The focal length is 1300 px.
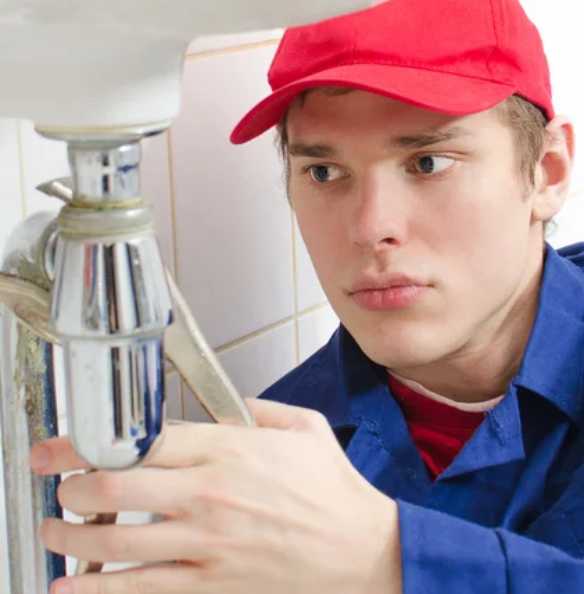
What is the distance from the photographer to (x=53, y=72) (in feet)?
1.84

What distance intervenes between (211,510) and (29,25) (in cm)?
25

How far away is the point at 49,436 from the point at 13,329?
67 millimetres

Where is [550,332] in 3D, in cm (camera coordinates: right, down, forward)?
(21, 3, 106)

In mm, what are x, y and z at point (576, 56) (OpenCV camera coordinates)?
(374, -317, 1709)

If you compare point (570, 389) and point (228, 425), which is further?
point (570, 389)

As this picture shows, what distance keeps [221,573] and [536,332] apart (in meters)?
0.47

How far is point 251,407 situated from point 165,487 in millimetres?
99

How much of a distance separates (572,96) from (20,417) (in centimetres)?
114

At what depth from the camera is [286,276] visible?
1.23m

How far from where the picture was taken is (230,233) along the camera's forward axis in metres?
1.15

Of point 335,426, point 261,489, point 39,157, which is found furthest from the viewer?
point 335,426

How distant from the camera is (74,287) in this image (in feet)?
1.94

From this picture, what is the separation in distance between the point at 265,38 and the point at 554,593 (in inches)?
23.5

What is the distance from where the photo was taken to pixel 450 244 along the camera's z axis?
3.27ft

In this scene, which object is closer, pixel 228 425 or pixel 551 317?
pixel 228 425

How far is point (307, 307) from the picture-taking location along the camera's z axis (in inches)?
50.2

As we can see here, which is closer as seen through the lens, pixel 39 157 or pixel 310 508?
pixel 310 508

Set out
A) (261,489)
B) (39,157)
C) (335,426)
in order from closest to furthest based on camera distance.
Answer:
(261,489) < (39,157) < (335,426)

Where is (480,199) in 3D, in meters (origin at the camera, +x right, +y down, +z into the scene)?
(0.15, -0.08, 1.01)

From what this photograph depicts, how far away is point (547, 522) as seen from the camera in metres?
0.98

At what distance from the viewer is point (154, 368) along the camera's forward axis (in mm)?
612

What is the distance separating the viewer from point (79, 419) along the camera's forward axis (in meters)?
0.61
